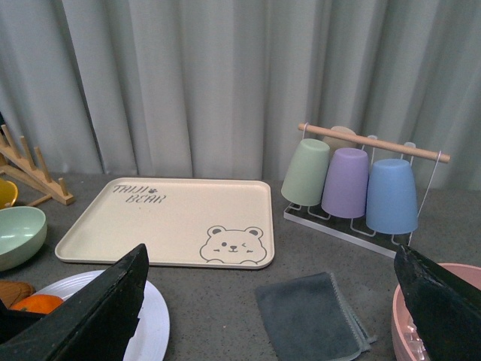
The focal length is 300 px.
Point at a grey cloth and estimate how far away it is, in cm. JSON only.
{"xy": [311, 323], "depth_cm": 39.0}
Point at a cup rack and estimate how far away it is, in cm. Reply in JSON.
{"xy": [353, 231], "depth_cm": 55.4}
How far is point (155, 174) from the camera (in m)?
0.760
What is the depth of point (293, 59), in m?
0.612
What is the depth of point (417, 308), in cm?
8.5
